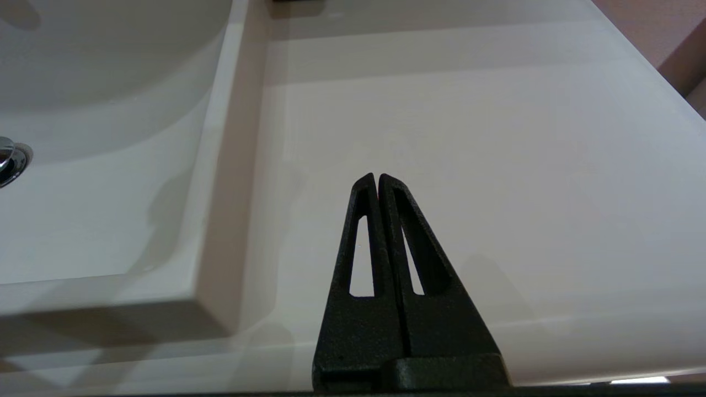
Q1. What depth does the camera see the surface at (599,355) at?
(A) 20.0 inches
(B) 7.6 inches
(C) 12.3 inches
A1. (B) 7.6 inches

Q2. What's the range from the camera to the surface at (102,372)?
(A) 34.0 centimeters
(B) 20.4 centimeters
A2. (B) 20.4 centimeters

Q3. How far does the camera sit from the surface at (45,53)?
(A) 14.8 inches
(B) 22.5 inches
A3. (A) 14.8 inches

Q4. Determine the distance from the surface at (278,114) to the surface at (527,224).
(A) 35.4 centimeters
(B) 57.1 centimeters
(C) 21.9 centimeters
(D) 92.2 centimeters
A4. (C) 21.9 centimeters

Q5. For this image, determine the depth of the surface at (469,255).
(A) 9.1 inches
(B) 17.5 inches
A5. (A) 9.1 inches

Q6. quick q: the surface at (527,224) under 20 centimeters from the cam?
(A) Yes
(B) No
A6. (B) No

